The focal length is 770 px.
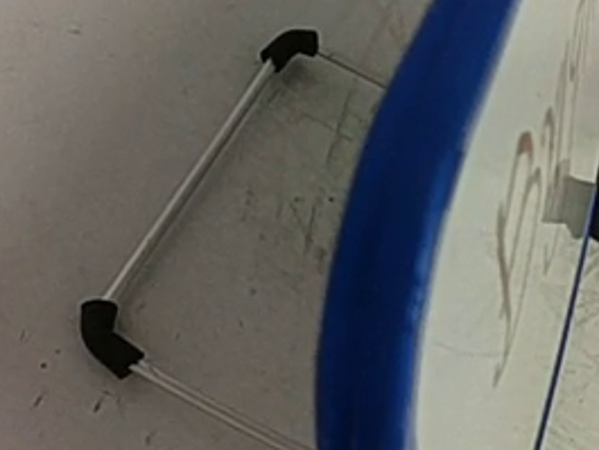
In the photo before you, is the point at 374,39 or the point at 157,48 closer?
the point at 157,48

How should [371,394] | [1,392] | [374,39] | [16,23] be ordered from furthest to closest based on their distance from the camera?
[374,39] → [16,23] → [1,392] → [371,394]

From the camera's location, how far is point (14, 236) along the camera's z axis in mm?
244

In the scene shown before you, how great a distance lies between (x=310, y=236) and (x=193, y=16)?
0.106 meters

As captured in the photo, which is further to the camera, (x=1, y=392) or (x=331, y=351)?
(x=1, y=392)

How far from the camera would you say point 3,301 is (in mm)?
233

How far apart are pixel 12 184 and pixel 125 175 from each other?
1.58 inches

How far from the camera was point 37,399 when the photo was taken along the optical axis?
0.731ft

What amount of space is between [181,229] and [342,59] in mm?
110

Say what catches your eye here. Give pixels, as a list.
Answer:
- wire stand (195, 175)

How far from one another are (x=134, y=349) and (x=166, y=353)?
0.012 m

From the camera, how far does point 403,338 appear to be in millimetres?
43

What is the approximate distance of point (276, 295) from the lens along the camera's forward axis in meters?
0.264

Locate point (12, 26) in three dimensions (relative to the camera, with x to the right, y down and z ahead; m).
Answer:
(-0.113, -0.074, 0.280)

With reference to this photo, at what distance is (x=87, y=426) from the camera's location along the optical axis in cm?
22.4

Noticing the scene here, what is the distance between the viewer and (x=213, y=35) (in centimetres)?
30.9

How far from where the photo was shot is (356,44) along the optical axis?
1.086 ft

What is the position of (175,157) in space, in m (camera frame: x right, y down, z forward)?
(-0.045, -0.024, 0.277)
